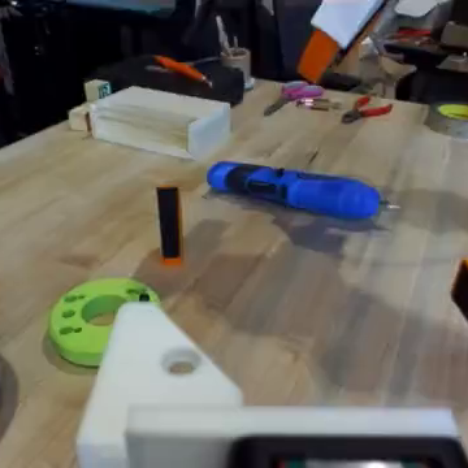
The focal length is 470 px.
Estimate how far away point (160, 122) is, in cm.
68.9
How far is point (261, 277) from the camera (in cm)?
45.6
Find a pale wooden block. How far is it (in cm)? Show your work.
Location: (163, 122)
Edges: (91, 109), (229, 134)
Span in pixels = sqrt((229 - 91)^2 + (134 - 109)^2) = 140 px
Real span ≈ 21.4 cm
Depth = focal length * real span / span in pixels = 470 * 21.4 / 140 = 71.8 cm
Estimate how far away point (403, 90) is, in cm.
230.7
